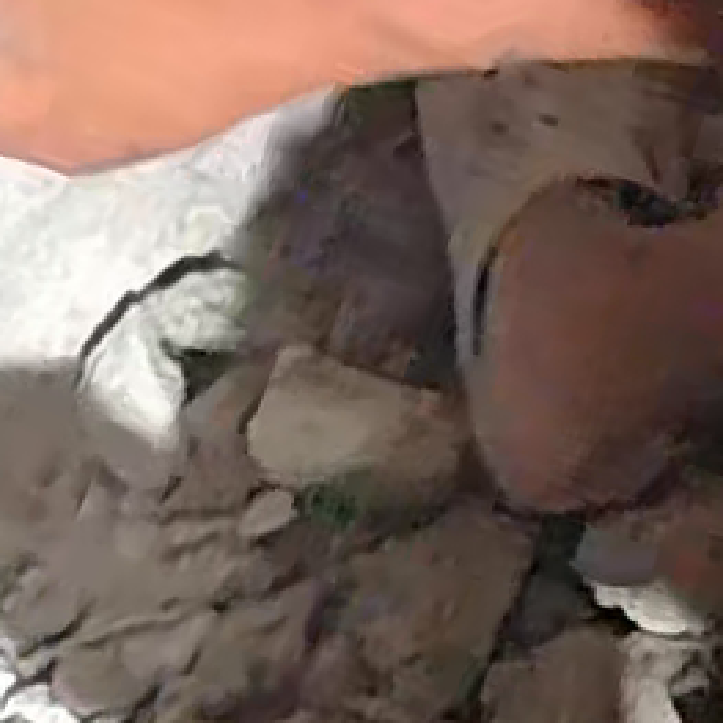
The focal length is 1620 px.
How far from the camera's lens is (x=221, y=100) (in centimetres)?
35.6

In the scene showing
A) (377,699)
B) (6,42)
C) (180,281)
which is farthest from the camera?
(180,281)

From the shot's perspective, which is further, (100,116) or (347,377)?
(347,377)

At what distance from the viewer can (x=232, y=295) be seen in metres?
0.754

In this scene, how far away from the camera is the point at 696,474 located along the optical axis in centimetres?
71.8

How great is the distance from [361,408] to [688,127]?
19.1cm

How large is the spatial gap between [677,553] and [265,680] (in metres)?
0.185

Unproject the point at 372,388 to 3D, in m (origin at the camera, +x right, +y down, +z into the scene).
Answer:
(0.005, 0.012, 0.724)

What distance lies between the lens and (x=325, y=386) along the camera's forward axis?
72.0 cm

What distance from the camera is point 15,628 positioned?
715 mm

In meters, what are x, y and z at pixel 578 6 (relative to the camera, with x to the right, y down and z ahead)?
(0.048, -0.078, 0.349)

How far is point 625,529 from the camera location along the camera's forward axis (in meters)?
0.724

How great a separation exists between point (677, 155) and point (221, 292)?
8.56 inches

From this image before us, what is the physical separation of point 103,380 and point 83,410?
0.71 inches

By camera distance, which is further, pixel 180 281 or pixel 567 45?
pixel 180 281

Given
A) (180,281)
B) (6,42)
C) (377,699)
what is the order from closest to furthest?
(6,42) < (377,699) < (180,281)

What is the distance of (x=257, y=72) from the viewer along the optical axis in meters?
0.354

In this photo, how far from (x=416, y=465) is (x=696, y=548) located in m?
0.128

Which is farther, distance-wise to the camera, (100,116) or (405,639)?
(405,639)

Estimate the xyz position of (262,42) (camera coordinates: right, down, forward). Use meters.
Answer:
(-0.022, -0.069, 0.351)

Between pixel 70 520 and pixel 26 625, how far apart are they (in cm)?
4.7

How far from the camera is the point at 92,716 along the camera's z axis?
0.688 metres

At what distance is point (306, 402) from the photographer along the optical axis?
71.8 centimetres
